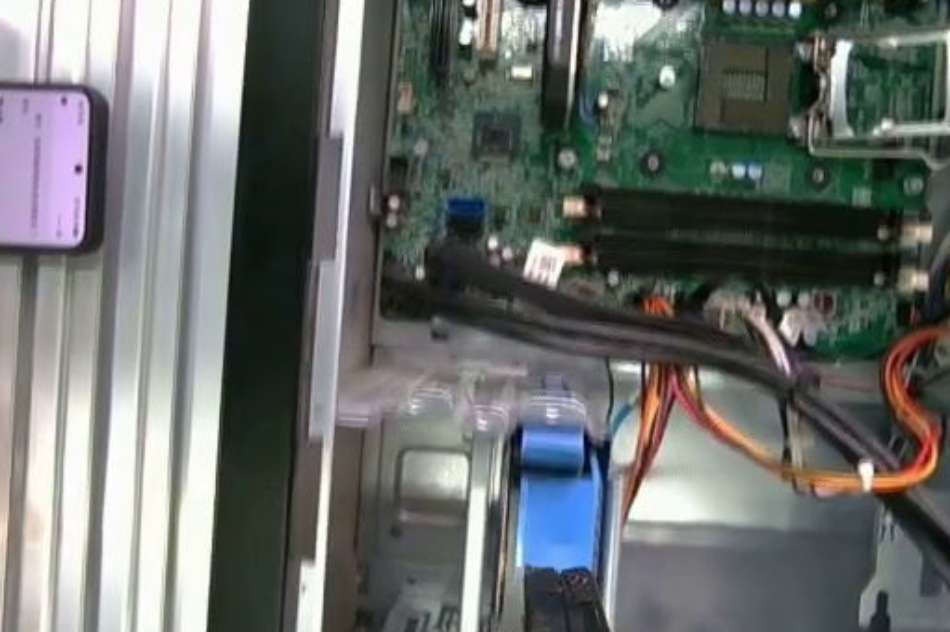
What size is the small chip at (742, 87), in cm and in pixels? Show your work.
True span: about 3.9 cm
Edges: (699, 84), (786, 91)
Span in the image = sqrt((786 - 699)^2 + (91 - 84)^2) = 87 px
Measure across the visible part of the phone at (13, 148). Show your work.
True span: about 7.8 cm
Edges: (11, 252), (15, 84)
Span in the image = sqrt((15 - 11)^2 + (252 - 84)^2) = 168 px
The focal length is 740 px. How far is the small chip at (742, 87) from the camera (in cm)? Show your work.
Distance = focal length * true span / span in the image = 740 * 3.9 / 87 = 33.2 cm
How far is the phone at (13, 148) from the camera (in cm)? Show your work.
Distance = focal length * true span / span in the image = 740 * 7.8 / 168 = 34.4 cm
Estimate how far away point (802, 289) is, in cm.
32.6
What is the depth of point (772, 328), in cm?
30.9
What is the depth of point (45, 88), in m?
0.339
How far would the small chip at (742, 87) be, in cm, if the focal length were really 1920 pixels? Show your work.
Distance = focal length * true span / span in the image = 1920 * 3.9 / 87 = 86.1 cm
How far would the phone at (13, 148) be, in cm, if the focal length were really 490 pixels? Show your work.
Distance = focal length * true span / span in the image = 490 * 7.8 / 168 = 22.8 cm
